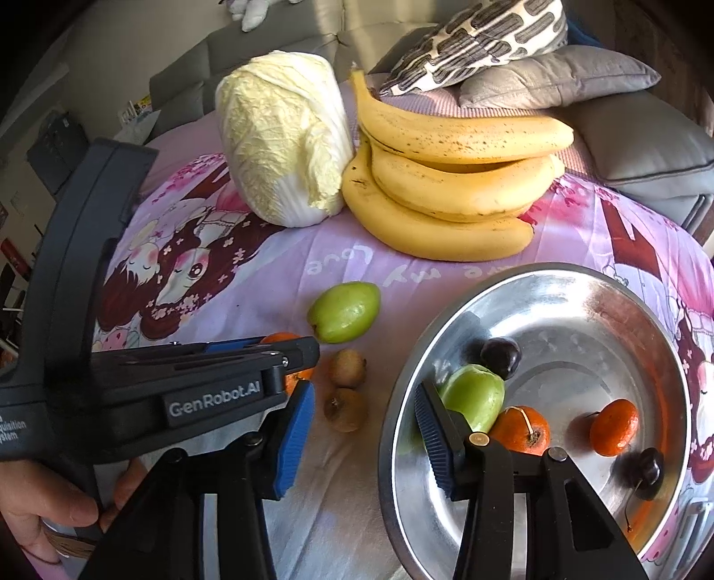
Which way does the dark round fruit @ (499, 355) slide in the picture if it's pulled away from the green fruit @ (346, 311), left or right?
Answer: right
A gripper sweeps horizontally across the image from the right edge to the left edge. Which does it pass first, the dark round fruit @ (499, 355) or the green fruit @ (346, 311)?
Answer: the dark round fruit
